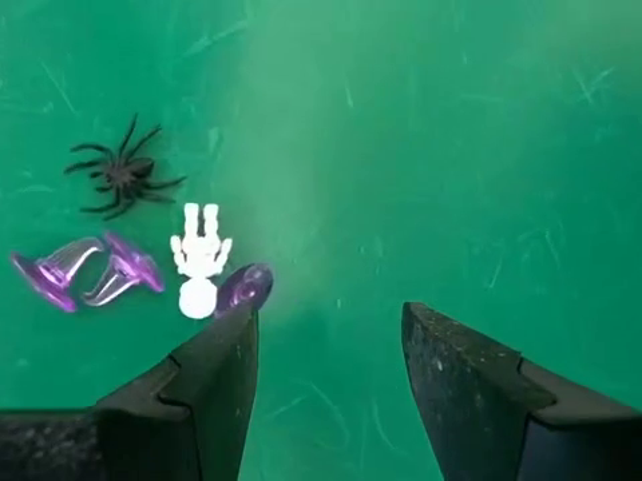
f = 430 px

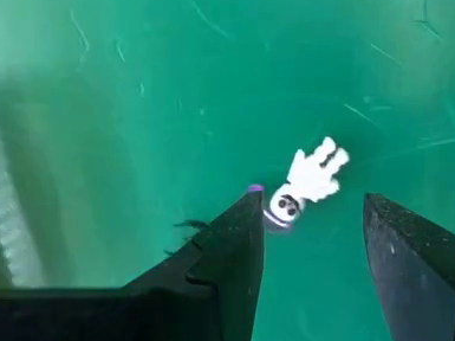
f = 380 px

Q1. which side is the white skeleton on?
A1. Right

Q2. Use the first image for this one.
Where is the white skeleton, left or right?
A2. Left

